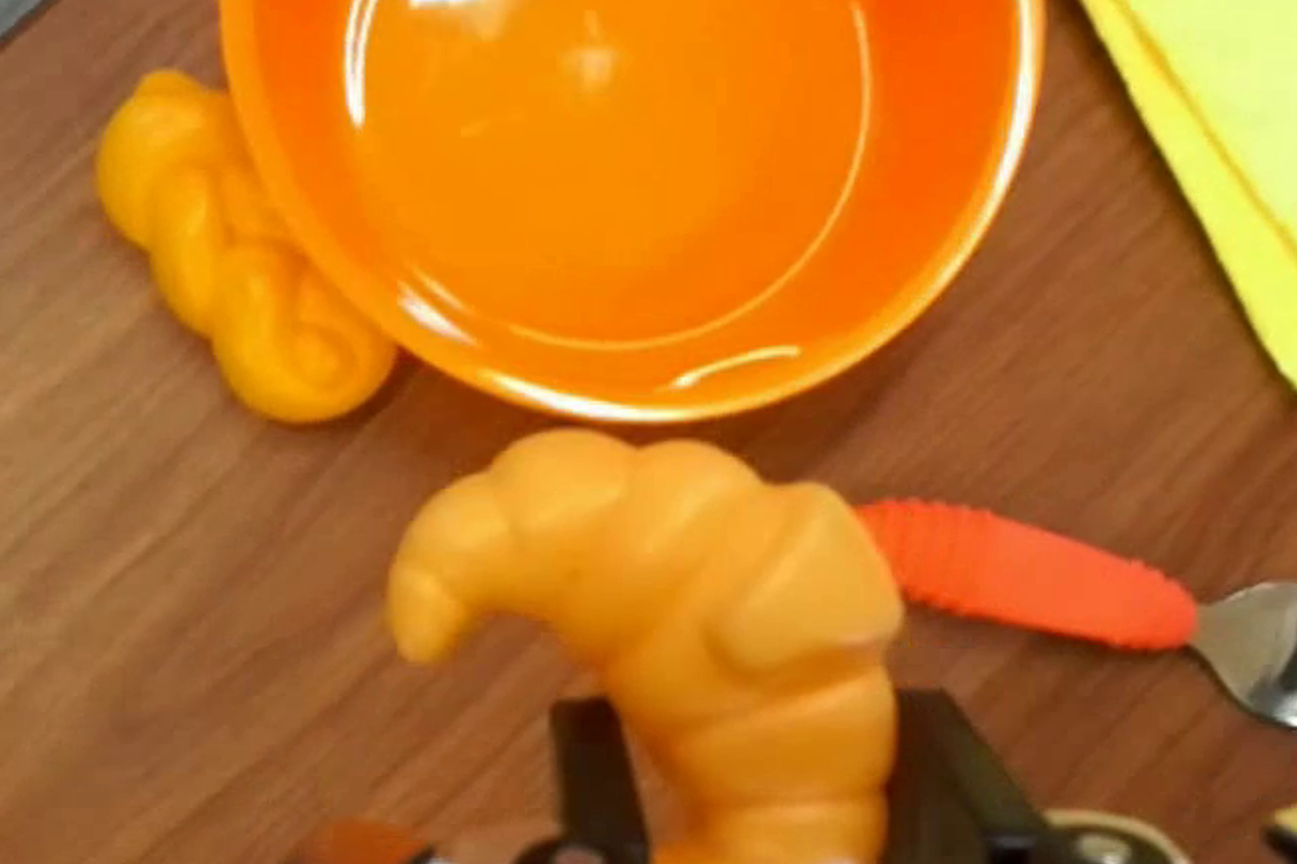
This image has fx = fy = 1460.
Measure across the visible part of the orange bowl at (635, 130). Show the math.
True size ≈ 14.5 cm
Edge pixels: (258, 167), (1014, 167)
Size in the image = 1014 - 258 = 756 px
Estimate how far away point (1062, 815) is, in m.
0.327
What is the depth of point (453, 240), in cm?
31.1
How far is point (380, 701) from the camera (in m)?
0.318
